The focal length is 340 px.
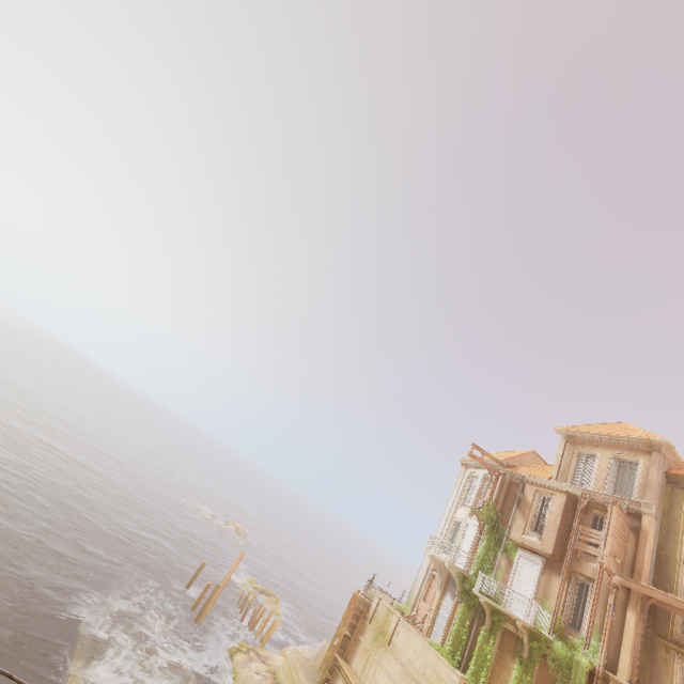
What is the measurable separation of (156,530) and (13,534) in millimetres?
19306

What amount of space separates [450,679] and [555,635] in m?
6.95

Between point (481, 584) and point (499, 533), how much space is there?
3389 mm

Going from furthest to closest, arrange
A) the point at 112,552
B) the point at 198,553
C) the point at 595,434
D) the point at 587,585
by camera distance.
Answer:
1. the point at 198,553
2. the point at 112,552
3. the point at 595,434
4. the point at 587,585

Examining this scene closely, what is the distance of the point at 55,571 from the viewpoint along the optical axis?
22938 mm

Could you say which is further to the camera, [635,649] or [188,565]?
[188,565]

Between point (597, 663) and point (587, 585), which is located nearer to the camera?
point (597, 663)

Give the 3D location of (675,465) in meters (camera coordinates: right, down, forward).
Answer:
(20.42, 7.55, 20.91)

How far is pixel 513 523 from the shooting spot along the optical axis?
926 inches

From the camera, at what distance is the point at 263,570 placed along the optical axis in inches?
2050

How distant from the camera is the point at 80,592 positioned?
885 inches

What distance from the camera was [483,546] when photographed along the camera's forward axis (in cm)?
2358

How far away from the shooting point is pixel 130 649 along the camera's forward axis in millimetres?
19219

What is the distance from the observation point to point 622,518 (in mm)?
18641

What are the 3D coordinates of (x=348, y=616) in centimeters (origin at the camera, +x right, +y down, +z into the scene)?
(45, 1790, 2233)

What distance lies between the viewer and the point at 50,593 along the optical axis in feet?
68.1

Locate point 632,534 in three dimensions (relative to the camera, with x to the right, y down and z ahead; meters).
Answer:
(15.86, 10.54, 18.69)

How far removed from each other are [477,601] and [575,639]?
5.31 m

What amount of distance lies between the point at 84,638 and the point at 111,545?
600 inches

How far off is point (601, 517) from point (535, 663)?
8.69 meters

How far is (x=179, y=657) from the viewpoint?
2228cm

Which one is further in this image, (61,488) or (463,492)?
(61,488)

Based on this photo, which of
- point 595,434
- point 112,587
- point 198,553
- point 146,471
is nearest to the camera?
point 595,434
